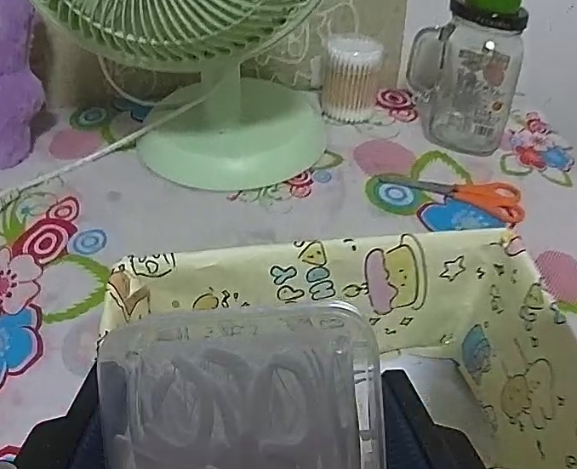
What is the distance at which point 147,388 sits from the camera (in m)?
0.10

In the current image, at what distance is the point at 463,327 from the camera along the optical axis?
27.8cm

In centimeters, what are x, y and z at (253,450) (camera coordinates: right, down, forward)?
(-0.7, 4.4, 9.9)

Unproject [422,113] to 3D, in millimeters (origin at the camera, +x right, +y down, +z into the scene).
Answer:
(140, -125, 522)

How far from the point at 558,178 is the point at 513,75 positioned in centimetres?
10.8

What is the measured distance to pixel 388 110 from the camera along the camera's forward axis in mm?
528

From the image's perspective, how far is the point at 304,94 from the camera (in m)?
0.54

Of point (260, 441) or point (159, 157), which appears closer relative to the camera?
point (260, 441)

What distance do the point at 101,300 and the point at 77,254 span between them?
0.05 meters

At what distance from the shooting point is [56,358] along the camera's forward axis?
292 millimetres

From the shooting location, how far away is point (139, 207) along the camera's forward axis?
40.0 cm

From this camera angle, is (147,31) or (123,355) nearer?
(123,355)

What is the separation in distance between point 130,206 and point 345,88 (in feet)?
0.75

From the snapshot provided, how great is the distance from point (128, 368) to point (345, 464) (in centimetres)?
5.0

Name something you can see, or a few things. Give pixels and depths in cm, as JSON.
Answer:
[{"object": "yellow cartoon-print box", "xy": [511, 317], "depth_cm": 23.7}, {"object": "counter", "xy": [34, 243], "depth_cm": 36.5}]

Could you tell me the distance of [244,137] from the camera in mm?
437

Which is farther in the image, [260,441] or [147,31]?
[147,31]

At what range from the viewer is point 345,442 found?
99 mm
